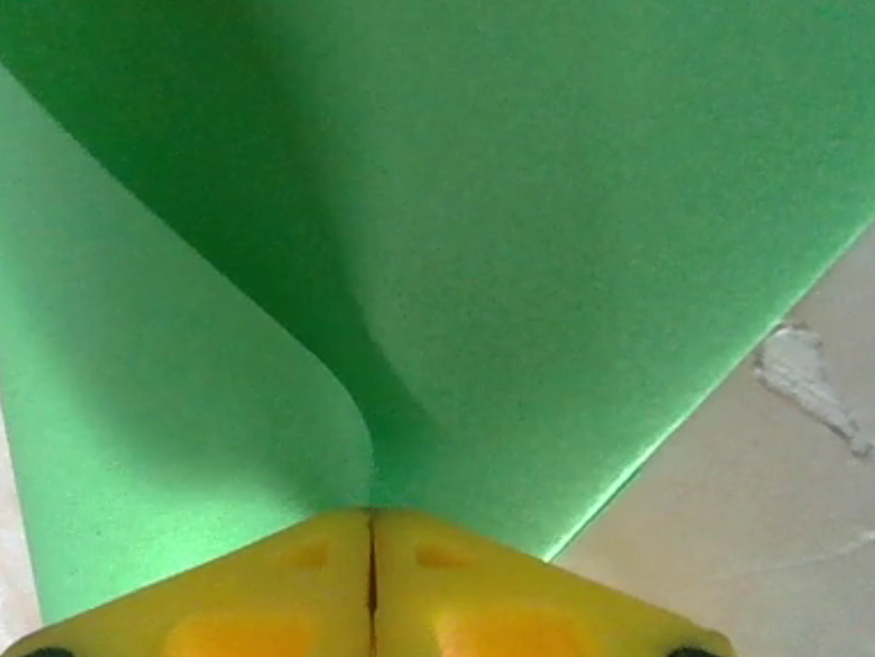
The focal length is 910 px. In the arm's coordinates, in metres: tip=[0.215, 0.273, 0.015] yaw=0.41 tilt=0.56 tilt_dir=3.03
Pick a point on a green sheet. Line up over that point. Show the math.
Green sheet: at (439, 33)
Spot straight below the gripper: (400, 531)
Error right in the picture ≈ 0.006 m
Error up in the picture ≈ 0.053 m
Picture right, in the arm's axes = (cos(yaw), sin(yaw)) = (cos(0.41), sin(0.41)) = (0.917, 0.399)
Picture up, in the arm's axes = (-sin(yaw), cos(yaw)) = (-0.399, 0.917)
Move = error right · picture right + error up · picture up = 0.006 · (0.917, 0.399) + 0.053 · (-0.399, 0.917) = (-0.016, 0.051) m
Goal = tip + move = (0.215, 0.273) + (-0.016, 0.051) = (0.199, 0.324) m
Length of the move = √((-0.016)² + 0.051²) = 0.053 m
Already lined up (within 0.02 m)? 0.053 ≥ 0.02, so no
